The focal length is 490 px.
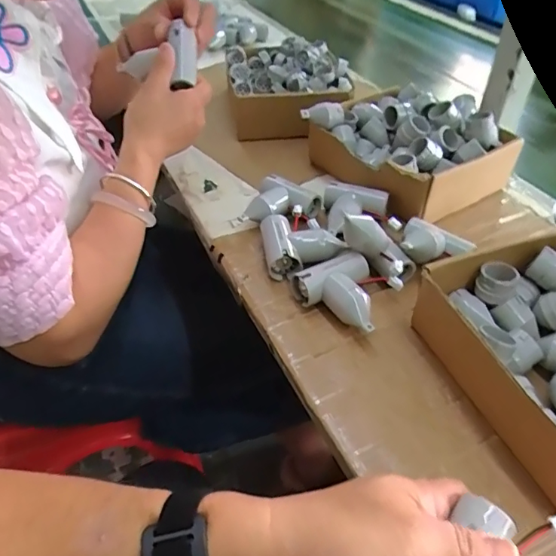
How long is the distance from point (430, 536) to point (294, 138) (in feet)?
2.04

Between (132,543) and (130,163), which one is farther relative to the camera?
(130,163)

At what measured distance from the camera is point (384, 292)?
50.6cm

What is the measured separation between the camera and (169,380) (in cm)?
69.2

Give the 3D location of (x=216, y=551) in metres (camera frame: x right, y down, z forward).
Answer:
(-0.031, 0.139, 0.250)

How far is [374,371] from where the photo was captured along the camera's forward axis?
1.415 feet

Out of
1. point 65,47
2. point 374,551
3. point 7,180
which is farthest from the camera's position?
point 65,47

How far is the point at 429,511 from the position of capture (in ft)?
0.86

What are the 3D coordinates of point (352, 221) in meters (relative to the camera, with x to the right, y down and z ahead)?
(0.071, -0.054, 0.473)

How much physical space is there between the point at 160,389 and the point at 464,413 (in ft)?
1.39

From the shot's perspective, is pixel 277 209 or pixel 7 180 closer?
pixel 7 180

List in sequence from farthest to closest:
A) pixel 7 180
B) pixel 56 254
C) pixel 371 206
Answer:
1. pixel 371 206
2. pixel 56 254
3. pixel 7 180

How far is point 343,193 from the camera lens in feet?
1.93

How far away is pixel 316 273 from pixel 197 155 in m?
0.29

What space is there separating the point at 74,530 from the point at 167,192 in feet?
6.08

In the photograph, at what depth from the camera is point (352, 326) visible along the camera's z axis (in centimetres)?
46.5

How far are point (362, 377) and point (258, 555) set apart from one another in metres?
0.20

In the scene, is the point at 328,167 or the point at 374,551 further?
the point at 328,167

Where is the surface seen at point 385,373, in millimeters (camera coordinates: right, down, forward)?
(94, 83, 430)

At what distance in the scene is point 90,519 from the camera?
0.27m

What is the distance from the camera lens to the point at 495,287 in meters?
0.43

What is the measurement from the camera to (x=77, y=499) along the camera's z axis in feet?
0.90

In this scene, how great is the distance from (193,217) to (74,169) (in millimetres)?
152
